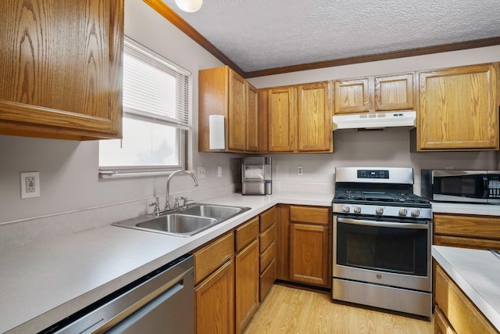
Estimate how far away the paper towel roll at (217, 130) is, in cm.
219.9
